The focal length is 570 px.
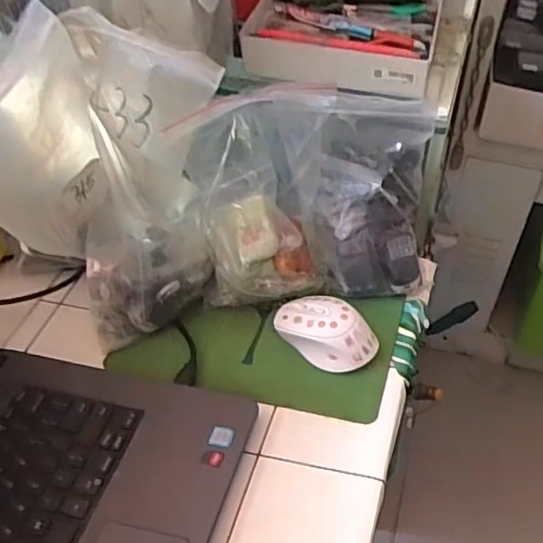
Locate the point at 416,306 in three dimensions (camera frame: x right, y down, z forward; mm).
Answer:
(151, 39, 578)

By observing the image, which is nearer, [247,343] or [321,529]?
[321,529]

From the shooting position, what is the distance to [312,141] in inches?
21.13

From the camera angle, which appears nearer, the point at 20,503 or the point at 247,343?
the point at 20,503

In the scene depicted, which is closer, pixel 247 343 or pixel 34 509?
pixel 34 509

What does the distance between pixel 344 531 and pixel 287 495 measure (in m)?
0.06

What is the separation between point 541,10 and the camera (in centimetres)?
121.2

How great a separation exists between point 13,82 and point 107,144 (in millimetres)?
99

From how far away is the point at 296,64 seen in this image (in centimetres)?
58.4

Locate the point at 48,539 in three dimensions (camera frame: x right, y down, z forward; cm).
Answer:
(-15.7, 19.1, 39.9)

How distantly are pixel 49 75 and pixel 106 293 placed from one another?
171 mm

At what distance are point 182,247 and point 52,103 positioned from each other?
15.0 centimetres

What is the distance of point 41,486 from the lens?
0.43 m

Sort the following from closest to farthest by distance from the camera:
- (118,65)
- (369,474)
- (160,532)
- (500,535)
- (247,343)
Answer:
(160,532)
(369,474)
(118,65)
(247,343)
(500,535)

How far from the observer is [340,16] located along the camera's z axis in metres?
0.62

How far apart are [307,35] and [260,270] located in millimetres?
218

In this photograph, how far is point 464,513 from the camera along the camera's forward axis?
1119 mm

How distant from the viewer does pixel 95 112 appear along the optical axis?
1.696ft

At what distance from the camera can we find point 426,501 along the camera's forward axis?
44.35 inches

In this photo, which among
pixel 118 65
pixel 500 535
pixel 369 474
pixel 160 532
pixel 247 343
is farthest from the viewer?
pixel 500 535

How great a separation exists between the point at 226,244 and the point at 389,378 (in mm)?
194

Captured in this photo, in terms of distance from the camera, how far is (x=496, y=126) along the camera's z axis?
1052 millimetres

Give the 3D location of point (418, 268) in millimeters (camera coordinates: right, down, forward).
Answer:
(150, 1, 574)
